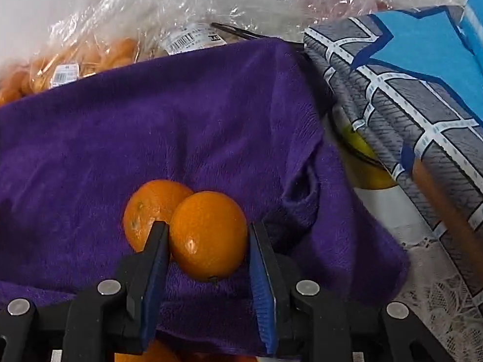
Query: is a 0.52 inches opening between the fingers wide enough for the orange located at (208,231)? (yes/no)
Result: no
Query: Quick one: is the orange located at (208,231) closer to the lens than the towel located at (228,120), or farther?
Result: closer
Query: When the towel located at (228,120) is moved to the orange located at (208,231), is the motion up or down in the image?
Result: down
